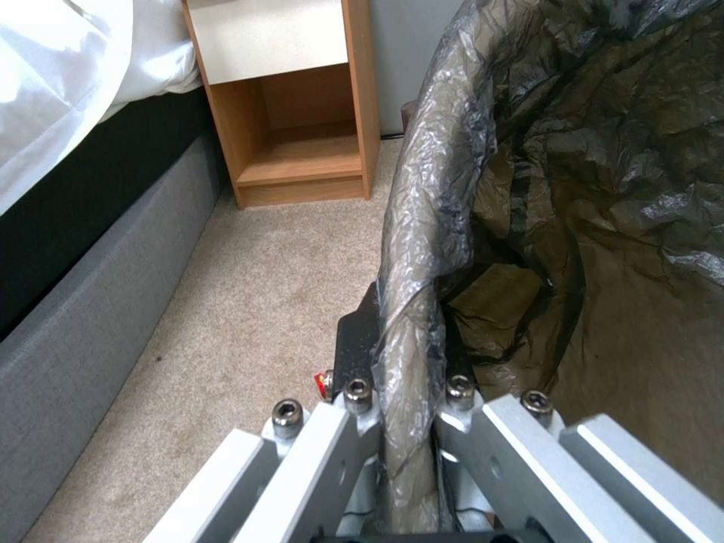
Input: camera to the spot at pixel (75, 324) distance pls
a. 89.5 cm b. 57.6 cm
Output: b.
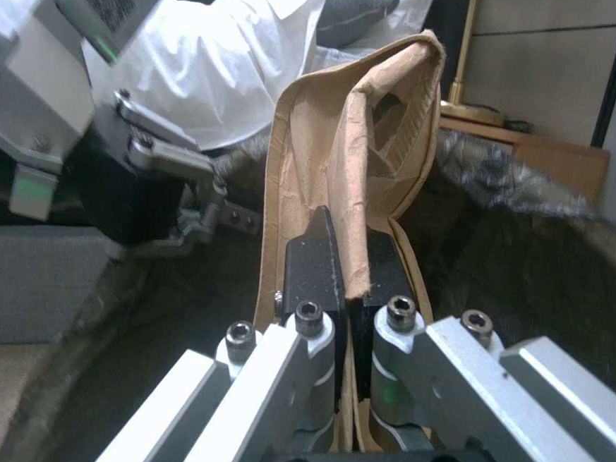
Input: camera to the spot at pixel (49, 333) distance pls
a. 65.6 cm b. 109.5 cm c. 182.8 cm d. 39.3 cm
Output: a.
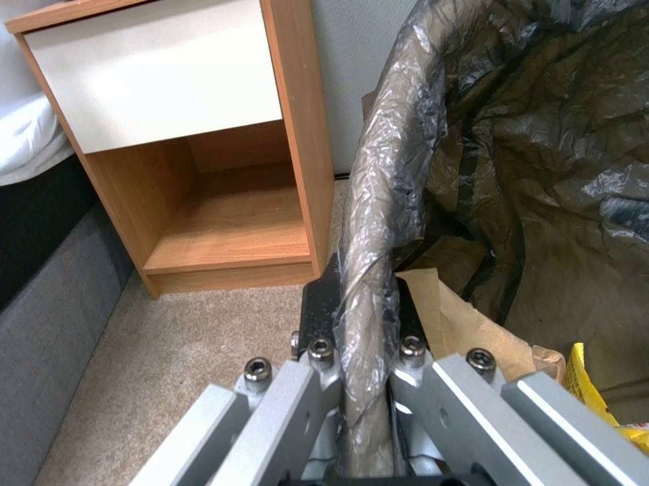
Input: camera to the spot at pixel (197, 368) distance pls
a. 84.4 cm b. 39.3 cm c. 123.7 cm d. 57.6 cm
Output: d.
